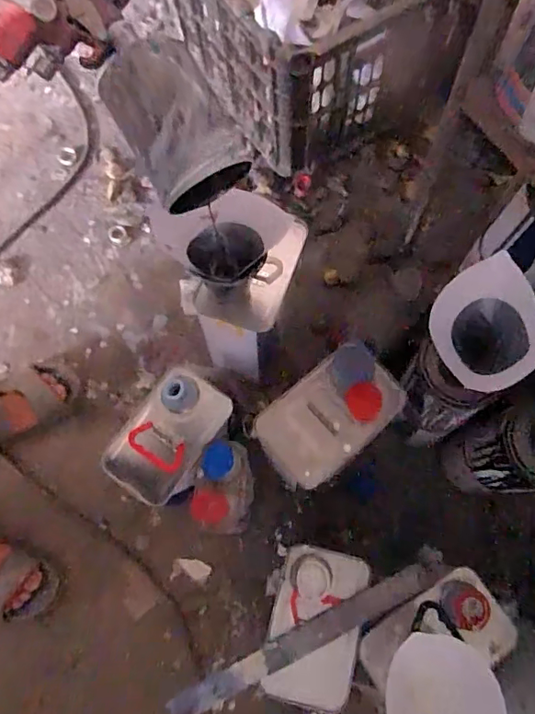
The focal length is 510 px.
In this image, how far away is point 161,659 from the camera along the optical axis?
72.6 centimetres

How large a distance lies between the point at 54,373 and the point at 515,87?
0.757 m

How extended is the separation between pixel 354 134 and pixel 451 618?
81.7 centimetres

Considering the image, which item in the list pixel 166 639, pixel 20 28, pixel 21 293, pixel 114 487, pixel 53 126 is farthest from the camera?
pixel 53 126

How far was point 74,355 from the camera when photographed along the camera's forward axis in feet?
2.903

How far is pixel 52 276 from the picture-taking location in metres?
0.944

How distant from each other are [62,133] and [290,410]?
80.0 cm

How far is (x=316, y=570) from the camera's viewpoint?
1.984 feet

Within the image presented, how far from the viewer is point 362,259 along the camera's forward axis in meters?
0.924

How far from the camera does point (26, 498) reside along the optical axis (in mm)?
823

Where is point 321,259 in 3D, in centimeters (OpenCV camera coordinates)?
(10.2, -17.7, 93.9)

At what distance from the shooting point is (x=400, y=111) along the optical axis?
935 millimetres

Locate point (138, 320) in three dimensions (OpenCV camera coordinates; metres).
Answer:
(-0.219, -0.061, 0.913)

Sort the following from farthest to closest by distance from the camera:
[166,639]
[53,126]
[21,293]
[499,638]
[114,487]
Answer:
1. [53,126]
2. [21,293]
3. [114,487]
4. [166,639]
5. [499,638]

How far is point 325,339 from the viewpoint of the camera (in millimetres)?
851

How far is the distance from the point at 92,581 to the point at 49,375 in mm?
330

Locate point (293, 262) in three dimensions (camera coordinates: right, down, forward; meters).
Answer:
(0.037, -0.121, 0.668)

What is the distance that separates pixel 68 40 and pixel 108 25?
3.6 centimetres

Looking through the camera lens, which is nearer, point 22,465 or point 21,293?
point 22,465

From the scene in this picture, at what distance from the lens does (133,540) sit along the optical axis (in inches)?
31.59

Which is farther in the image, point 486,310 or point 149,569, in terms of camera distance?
point 149,569

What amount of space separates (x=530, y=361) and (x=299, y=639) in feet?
1.393
